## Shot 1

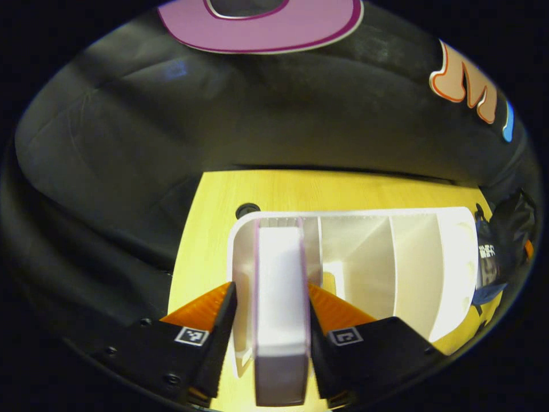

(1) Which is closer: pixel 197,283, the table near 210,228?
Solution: Pixel 197,283
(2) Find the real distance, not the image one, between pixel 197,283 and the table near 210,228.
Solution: 0.134 m
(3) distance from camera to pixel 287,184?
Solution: 0.421 m
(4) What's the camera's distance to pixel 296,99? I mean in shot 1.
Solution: 0.229 m
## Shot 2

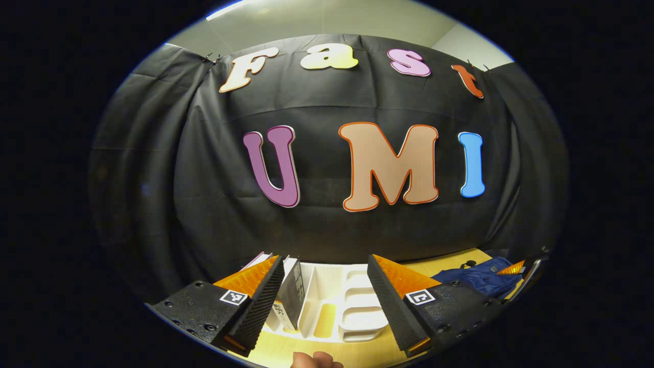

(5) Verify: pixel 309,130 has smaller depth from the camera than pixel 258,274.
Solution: No
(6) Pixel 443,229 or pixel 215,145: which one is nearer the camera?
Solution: Pixel 443,229
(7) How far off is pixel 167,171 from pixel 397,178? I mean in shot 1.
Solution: 0.603 m
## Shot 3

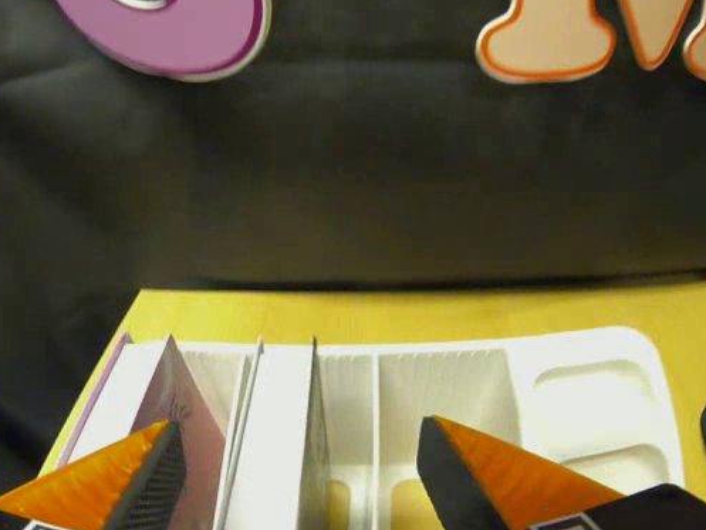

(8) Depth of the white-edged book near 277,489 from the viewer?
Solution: 0.149 m
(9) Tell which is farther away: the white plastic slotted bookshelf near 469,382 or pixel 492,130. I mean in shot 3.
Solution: Pixel 492,130
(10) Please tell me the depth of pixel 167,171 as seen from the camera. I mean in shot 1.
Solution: 0.365 m
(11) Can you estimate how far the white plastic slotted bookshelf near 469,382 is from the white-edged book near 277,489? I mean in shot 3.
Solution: 0.182 m
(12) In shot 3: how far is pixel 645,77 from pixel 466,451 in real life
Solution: 0.381 m
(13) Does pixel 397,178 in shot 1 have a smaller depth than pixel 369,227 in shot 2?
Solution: Yes
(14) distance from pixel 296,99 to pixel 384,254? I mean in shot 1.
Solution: 0.267 m
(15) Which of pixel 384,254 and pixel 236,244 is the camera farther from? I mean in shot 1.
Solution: Pixel 384,254
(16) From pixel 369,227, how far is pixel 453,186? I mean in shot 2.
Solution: 0.380 m
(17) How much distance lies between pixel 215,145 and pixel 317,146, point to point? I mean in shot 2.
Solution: 0.497 m
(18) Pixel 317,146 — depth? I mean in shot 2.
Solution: 0.545 m
